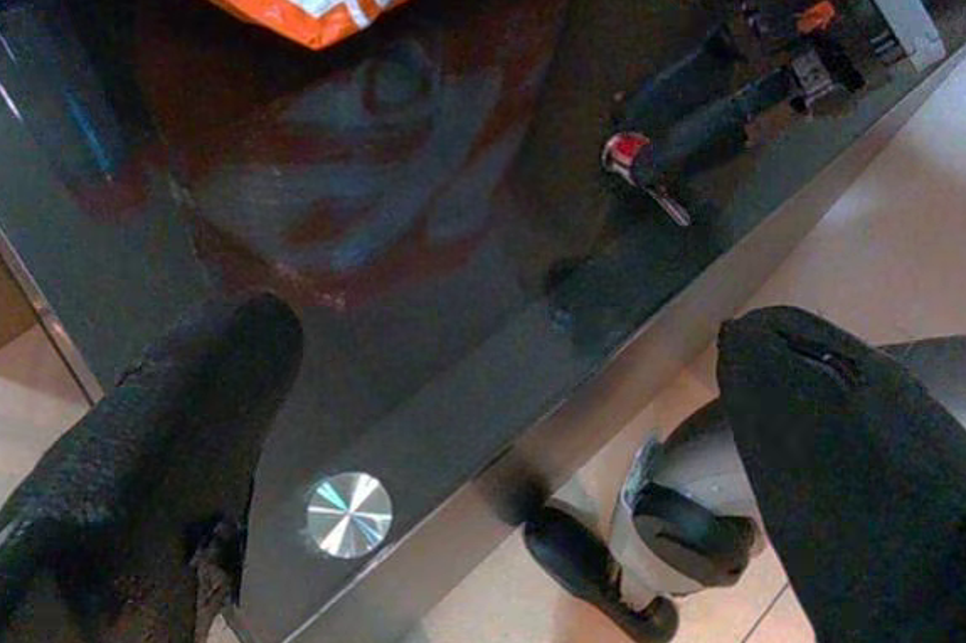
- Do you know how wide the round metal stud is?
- 2.9 centimetres.
